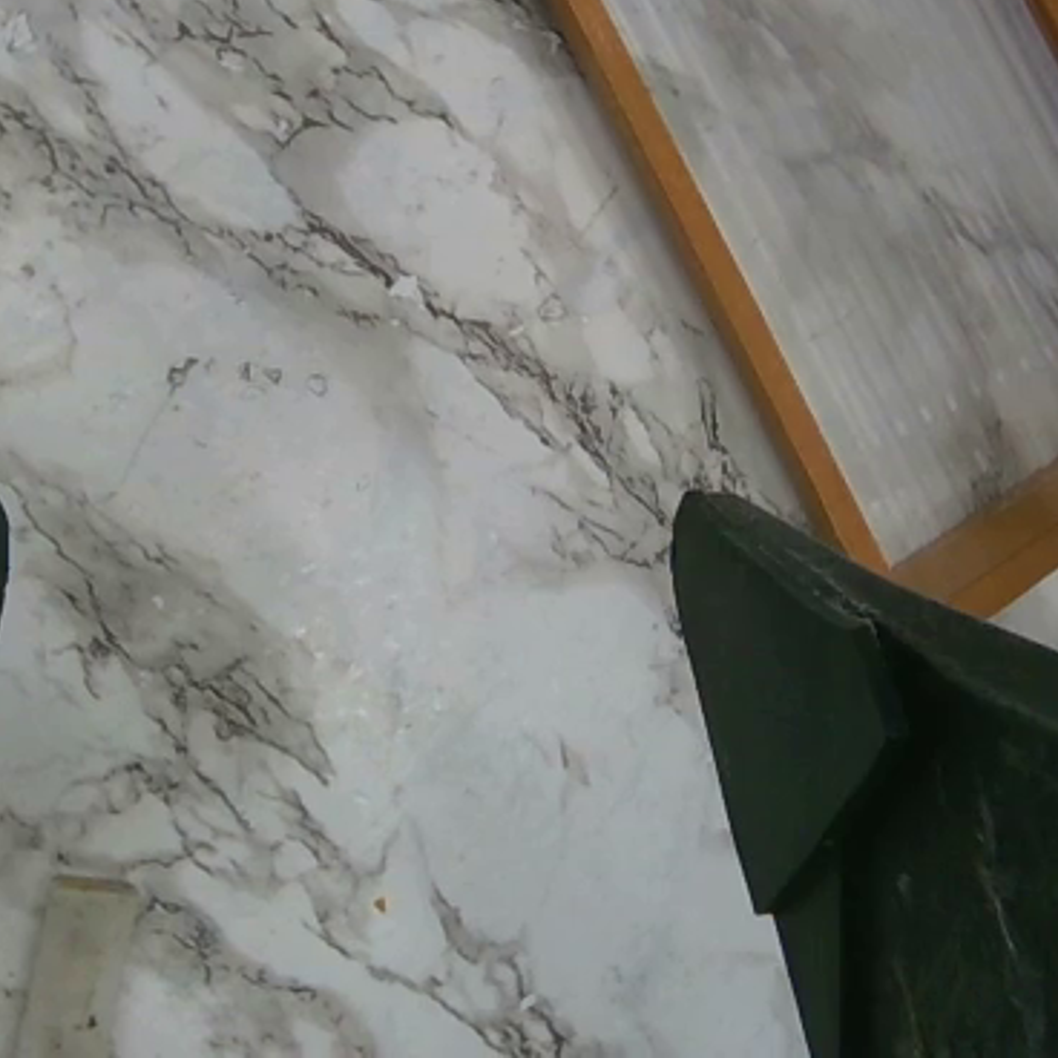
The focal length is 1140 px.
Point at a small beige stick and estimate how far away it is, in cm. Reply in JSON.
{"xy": [70, 955], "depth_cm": 25.5}
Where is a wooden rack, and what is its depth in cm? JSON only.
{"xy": [720, 257], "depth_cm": 31.0}
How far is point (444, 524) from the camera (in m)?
0.30
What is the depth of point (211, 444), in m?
0.29
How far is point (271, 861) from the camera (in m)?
0.28
